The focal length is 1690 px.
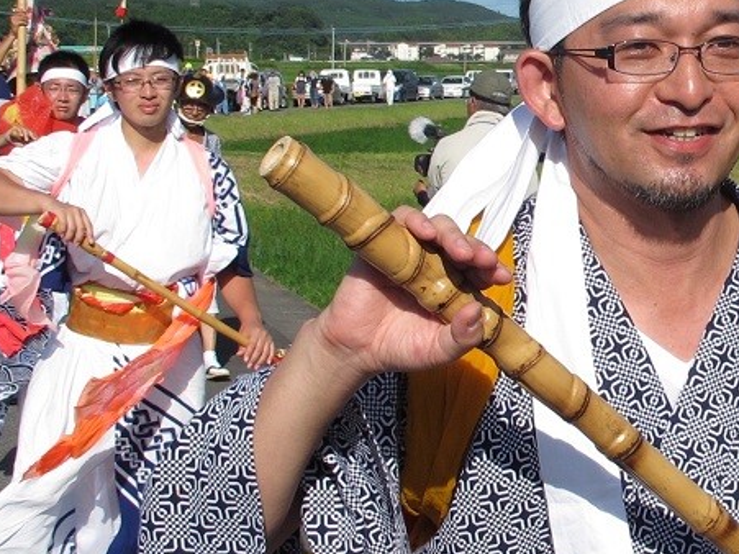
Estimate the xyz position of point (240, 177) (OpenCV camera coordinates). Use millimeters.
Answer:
(-1964, -1506, 26343)

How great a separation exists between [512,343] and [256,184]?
24565 mm

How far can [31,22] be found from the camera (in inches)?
340

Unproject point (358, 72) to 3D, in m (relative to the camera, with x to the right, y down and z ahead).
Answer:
(-0.46, -9.12, 76.92)

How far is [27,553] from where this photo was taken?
5.07m

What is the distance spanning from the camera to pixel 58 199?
5.10 metres

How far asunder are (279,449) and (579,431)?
327mm

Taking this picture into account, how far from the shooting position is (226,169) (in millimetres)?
5569

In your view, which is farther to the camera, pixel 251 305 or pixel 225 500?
pixel 251 305

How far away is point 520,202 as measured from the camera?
202 cm

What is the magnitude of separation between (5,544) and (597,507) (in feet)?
11.5

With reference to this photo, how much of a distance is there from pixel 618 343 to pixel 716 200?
261 millimetres

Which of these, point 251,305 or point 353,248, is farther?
point 251,305

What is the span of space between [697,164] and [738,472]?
36cm

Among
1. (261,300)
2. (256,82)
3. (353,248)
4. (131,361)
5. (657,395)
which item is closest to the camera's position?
(353,248)

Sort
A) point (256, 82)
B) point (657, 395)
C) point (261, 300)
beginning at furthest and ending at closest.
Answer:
point (256, 82) > point (261, 300) > point (657, 395)

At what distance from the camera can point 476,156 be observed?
202 centimetres

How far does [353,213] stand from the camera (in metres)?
1.56

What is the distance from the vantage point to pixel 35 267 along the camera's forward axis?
214 inches

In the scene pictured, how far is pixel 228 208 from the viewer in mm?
5409

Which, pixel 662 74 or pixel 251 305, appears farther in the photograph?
pixel 251 305

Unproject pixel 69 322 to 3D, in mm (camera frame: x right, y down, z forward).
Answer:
(-929, 144, 5373)

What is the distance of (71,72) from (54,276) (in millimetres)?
2269
